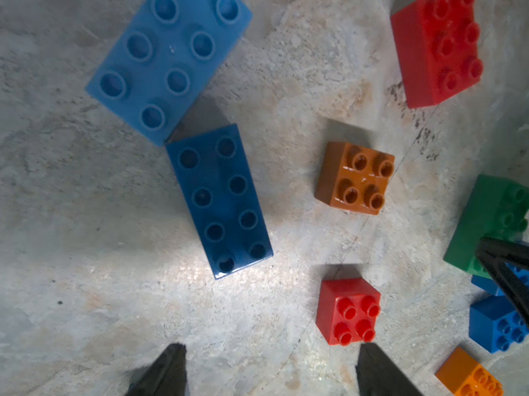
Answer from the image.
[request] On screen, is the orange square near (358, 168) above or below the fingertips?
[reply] In the picture, the orange square near (358, 168) is above the fingertips.
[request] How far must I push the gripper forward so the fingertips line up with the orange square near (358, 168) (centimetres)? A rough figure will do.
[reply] Approximately 6 cm.
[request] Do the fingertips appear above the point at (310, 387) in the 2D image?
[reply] Yep.
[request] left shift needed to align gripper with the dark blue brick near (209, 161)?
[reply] Yep
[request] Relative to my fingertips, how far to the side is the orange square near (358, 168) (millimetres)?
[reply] Estimate: 45 mm right.
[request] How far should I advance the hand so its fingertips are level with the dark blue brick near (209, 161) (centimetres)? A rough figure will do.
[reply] 5 cm in the pointing direction.
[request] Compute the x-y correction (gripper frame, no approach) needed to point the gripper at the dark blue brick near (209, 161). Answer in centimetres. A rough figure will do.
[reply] Go 3 cm left and 5 cm up.
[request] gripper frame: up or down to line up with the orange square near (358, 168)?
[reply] It's up in the gripper's frame.
